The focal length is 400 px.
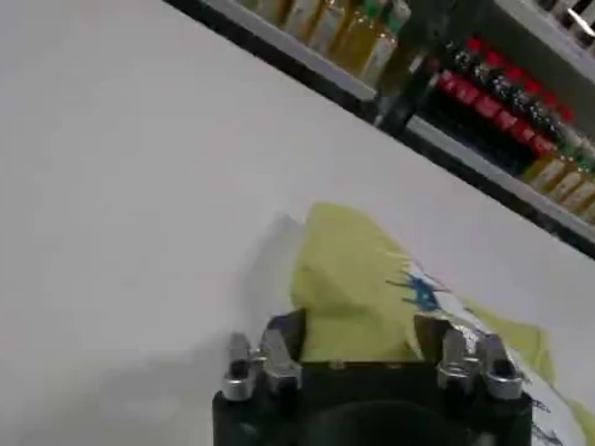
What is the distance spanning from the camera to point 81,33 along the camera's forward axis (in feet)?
1.143

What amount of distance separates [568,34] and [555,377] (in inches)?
38.59

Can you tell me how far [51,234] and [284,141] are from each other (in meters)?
0.236

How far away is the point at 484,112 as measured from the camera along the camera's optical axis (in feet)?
3.416

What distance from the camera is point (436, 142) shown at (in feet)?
3.518

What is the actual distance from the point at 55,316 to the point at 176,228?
0.081 m

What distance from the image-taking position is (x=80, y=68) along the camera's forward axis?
1.014ft

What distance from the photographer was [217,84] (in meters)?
0.407

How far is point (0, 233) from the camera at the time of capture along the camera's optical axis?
7.33 inches

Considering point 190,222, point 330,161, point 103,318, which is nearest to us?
point 103,318

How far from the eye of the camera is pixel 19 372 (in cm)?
15.1

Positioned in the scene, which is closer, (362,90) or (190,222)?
(190,222)

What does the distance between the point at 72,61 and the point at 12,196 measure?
0.508 ft

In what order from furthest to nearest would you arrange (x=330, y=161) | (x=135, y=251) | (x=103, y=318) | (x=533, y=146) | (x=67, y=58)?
(x=533, y=146), (x=330, y=161), (x=67, y=58), (x=135, y=251), (x=103, y=318)

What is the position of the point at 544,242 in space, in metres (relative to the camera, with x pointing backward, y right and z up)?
(-0.601, 0.394, -0.032)

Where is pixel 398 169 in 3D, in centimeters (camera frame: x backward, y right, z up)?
(-49.5, 12.7, 6.8)

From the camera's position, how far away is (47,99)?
0.265 metres

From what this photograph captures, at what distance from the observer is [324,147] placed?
427 mm

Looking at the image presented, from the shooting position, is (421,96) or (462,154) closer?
(421,96)

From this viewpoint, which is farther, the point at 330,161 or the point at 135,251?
the point at 330,161

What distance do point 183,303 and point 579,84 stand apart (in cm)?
152.9

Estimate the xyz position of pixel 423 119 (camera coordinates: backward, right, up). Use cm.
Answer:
(-103.5, 33.4, 27.4)

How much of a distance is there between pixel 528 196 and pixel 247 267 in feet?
3.805
